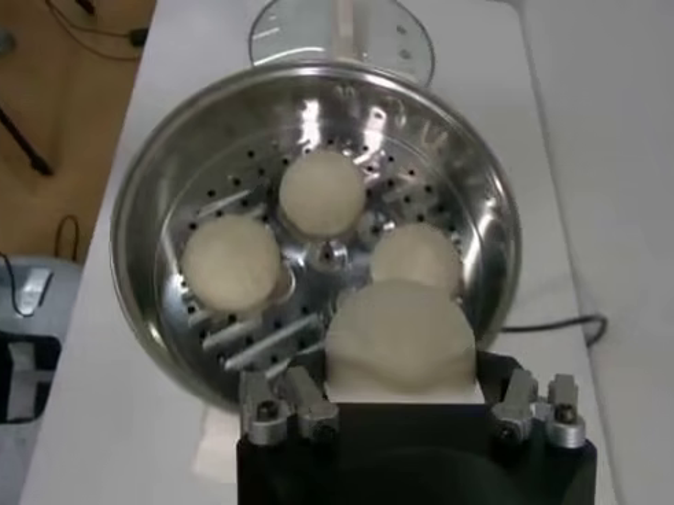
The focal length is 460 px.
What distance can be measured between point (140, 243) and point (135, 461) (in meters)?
0.24

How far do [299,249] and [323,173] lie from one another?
6.8 cm

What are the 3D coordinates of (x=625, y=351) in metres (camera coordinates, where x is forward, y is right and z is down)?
(0.456, 0.308, 0.106)

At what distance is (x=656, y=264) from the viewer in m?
0.42

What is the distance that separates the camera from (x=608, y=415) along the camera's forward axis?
0.47m

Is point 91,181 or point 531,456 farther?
point 91,181

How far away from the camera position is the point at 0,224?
142.4cm

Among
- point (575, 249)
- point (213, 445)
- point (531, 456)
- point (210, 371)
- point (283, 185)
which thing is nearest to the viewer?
point (531, 456)

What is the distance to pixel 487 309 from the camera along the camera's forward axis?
1.069ft

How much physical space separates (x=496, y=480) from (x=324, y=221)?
0.948 feet

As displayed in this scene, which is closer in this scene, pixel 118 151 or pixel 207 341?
pixel 207 341

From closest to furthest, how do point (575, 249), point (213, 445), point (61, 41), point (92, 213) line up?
point (213, 445)
point (575, 249)
point (92, 213)
point (61, 41)

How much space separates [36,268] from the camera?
1111 millimetres

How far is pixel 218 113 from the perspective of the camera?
39.4cm

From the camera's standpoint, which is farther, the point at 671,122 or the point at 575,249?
the point at 575,249

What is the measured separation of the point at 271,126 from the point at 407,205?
149mm

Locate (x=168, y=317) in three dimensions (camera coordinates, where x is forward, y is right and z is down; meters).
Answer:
(0.357, -0.126, 0.049)

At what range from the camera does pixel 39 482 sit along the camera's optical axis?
454 mm

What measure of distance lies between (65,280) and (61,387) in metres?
0.69

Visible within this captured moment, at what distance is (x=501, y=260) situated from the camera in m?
0.34

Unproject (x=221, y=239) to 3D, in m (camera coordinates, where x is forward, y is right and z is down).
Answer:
(0.356, -0.086, -0.010)

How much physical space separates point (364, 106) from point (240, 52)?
350 millimetres

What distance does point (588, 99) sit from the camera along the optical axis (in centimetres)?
54.8
